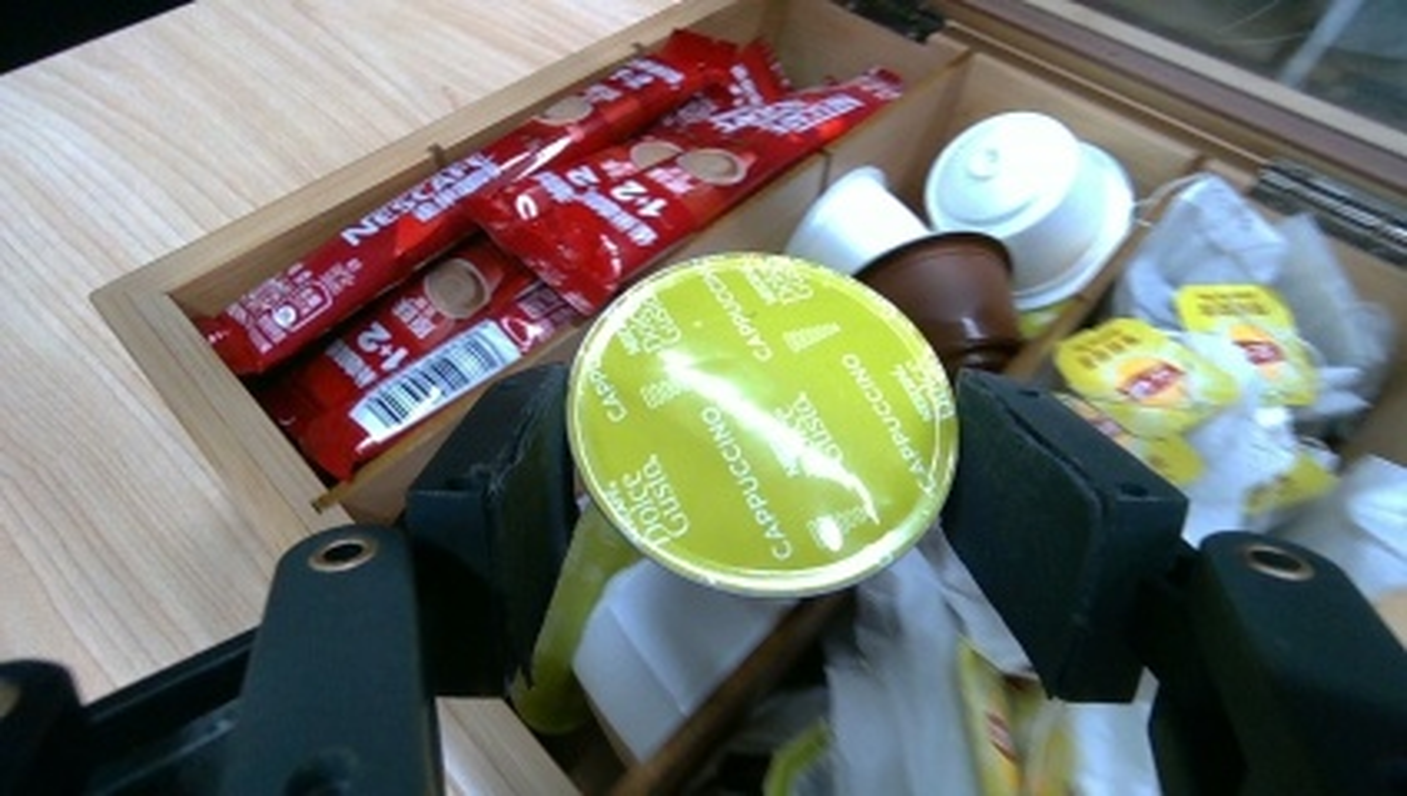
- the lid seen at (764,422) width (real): 4.6 cm
